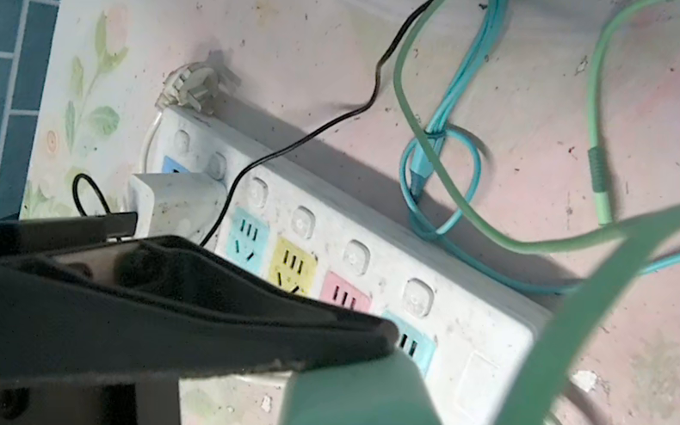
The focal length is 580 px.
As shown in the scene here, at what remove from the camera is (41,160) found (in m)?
0.620

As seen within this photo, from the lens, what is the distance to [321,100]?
366mm

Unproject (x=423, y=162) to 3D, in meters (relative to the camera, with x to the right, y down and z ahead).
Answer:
(0.045, -0.025, 0.309)

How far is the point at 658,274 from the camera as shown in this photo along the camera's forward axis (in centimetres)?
25.2

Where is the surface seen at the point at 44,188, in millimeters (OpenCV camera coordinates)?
(-315, -24, 620)

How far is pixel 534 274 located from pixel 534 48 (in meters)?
0.103

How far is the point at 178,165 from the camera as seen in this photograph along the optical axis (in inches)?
16.41

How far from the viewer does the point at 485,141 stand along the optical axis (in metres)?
0.298

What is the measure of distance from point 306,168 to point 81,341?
0.905 feet

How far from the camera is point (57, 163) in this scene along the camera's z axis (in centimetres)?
59.9

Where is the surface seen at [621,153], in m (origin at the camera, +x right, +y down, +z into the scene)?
(0.125, -0.025, 0.257)

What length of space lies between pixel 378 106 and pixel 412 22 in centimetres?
4.8

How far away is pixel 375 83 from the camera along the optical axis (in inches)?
13.20

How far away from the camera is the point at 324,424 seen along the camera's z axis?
0.084 metres

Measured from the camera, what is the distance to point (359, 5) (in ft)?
1.125

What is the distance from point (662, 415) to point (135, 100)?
0.435 metres

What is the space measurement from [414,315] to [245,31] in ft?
0.745

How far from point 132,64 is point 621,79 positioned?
1.303 feet
